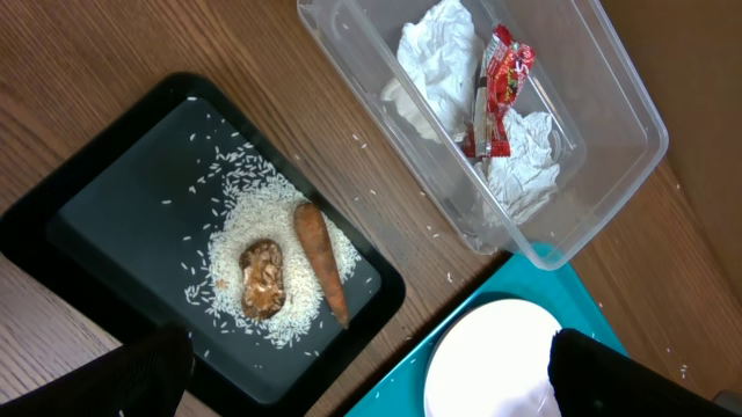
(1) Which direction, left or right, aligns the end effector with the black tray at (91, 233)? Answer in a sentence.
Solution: Measured against the claw, the black tray at (91, 233) lies left.
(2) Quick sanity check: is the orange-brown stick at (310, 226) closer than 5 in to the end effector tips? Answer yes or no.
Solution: No
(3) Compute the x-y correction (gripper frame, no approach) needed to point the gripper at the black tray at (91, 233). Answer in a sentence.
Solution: The alignment correction needed for the black tray at (91, 233) in gripper coordinates is 8.8 in left and 3.0 in down.
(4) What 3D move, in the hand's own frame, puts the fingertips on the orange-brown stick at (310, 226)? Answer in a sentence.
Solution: The TCP reaches the orange-brown stick at (310, 226) after a tool-frame translation of 2.1 in left, 3.3 in down and 8.3 in forward.
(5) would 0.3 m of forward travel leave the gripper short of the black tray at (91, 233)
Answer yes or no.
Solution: No
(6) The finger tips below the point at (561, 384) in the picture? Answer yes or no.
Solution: No.
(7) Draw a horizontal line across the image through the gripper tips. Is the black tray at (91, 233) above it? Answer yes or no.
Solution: Yes.
